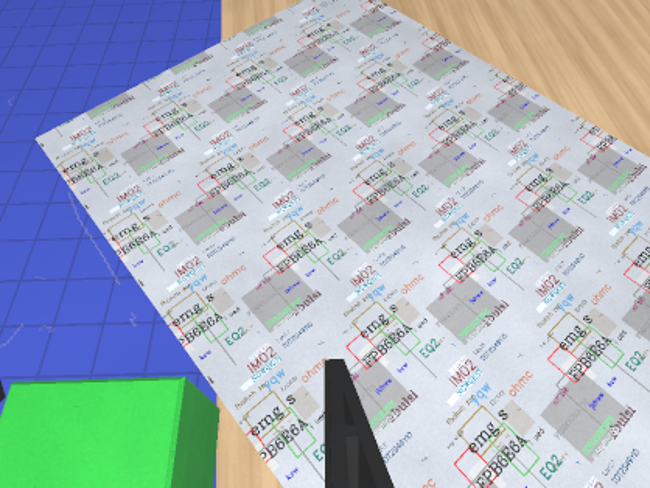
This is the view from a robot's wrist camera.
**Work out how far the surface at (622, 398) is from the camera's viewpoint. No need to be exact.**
16 centimetres.

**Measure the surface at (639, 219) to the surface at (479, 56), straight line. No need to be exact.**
12 centimetres.

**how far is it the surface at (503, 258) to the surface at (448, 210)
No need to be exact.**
3 centimetres.

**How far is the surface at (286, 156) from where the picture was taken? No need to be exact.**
21 centimetres.

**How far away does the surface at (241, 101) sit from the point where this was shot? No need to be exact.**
23 centimetres.

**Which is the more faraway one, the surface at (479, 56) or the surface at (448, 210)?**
The surface at (479, 56).

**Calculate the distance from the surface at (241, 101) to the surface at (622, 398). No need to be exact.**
21 centimetres.

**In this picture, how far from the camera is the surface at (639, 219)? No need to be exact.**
19 centimetres.

